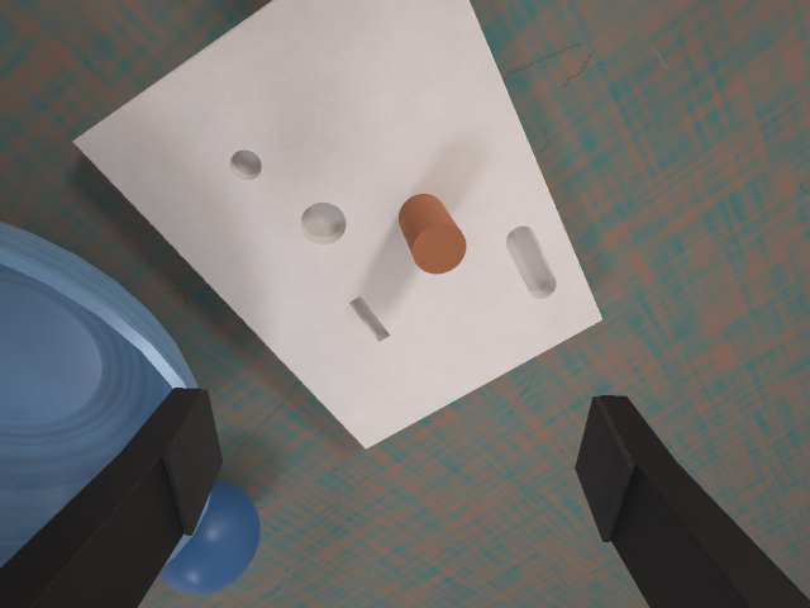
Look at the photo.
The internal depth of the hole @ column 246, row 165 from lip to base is 5 millimeters.
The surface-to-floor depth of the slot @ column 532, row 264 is 5 millimeters.
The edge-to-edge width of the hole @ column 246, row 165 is 8 millimeters.
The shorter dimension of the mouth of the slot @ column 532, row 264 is 9 millimeters.
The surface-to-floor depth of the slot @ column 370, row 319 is 4 millimeters.
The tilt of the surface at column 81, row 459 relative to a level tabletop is 38°.
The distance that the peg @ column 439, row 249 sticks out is 22 millimeters.
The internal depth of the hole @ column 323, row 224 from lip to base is 6 millimeters.
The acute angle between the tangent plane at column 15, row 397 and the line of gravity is 90°.
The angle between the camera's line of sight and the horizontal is 58°.
